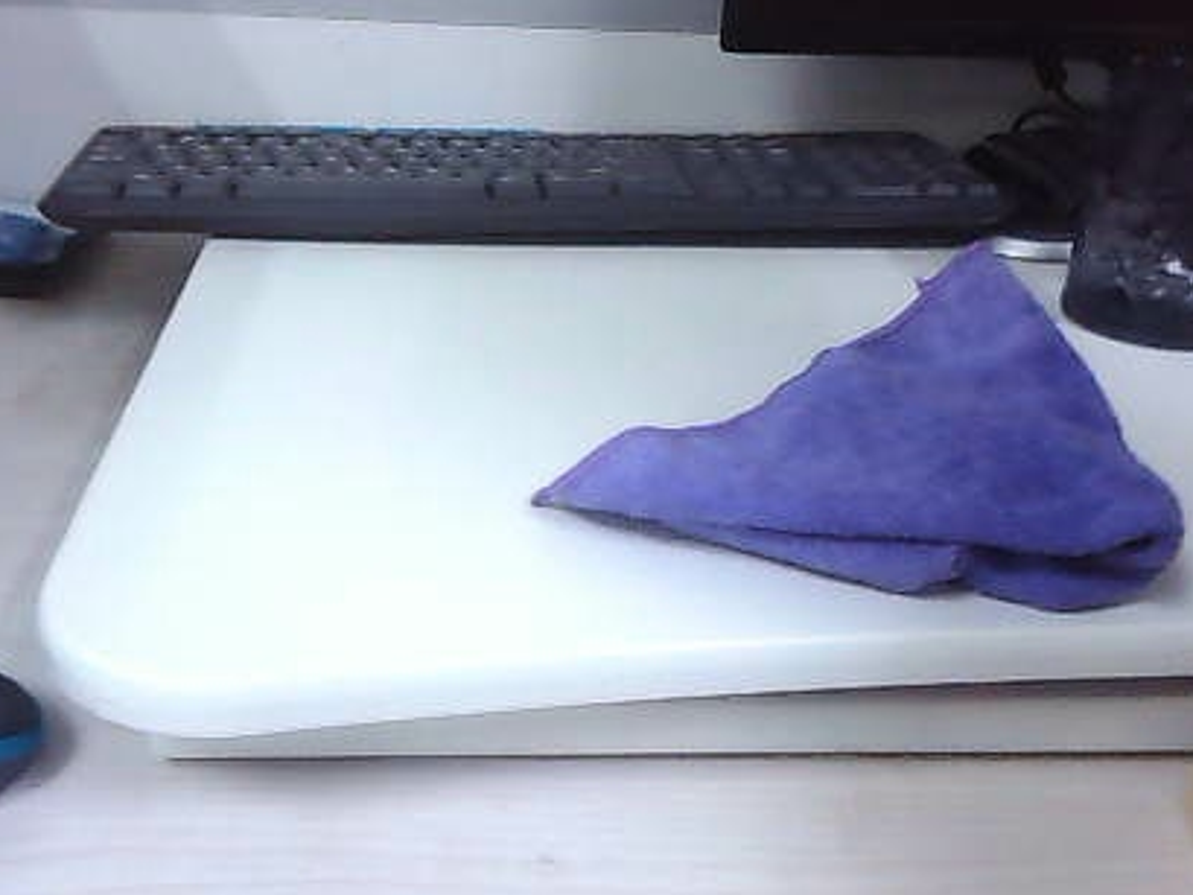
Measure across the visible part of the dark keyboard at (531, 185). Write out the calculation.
Physical size: about 43.7 cm
Edge pixels: (57, 181), (996, 189)
Size in the image = sqrt((996 - 57)^2 + (189 - 181)^2) = 939 px
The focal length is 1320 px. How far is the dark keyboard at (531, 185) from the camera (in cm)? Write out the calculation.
Distance from the camera = focal length * physical size / size in the image = 1320 * 43.7 / 939 = 61.4 cm
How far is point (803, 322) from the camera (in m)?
0.546
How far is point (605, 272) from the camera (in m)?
0.588
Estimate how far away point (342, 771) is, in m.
0.377
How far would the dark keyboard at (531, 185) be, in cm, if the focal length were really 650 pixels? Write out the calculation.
Distance from the camera = focal length * physical size / size in the image = 650 * 43.7 / 939 = 30.3 cm
